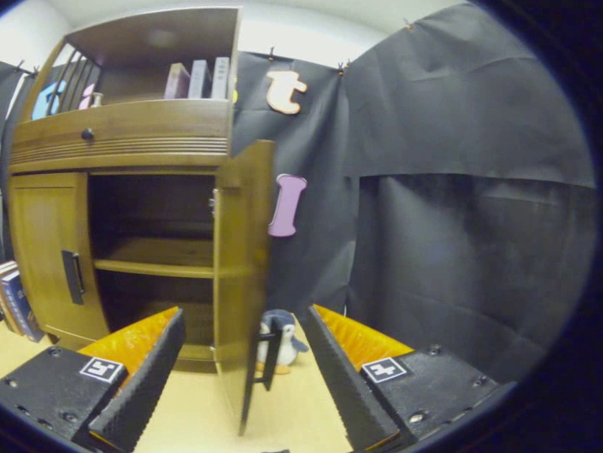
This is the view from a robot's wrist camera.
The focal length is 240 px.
Along the depth axis, point column 400, row 184 lies beyond point column 317, row 316 by 0.645 meters.
From the lens, point column 384, row 264 is about 0.875 meters away.
The photo places point column 335, row 286 at a depth of 1.137 meters.
Measured point to point, point column 316, row 102 and point column 317, row 316 are 1.155 meters apart.
The camera is separated from point column 81, row 202 by 0.300 meters.
The real-world distance between point column 400, row 184 and point column 384, row 264 is approximately 0.342 meters.
